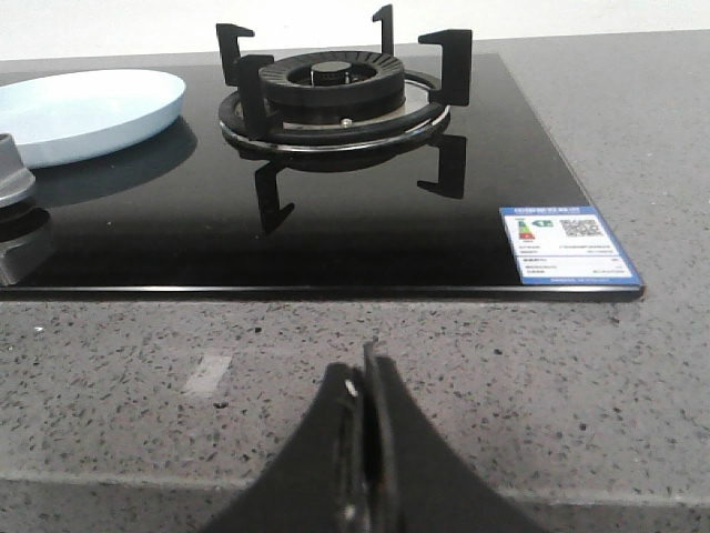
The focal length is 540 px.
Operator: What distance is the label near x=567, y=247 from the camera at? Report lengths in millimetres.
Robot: 243
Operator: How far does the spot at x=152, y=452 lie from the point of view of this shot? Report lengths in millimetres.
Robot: 169
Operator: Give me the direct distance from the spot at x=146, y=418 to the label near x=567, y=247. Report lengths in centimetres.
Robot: 18.4
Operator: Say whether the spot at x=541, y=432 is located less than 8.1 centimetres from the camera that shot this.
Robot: no
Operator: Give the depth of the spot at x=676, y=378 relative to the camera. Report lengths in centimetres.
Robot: 18.4
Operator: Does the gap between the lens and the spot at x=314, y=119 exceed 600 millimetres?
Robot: no
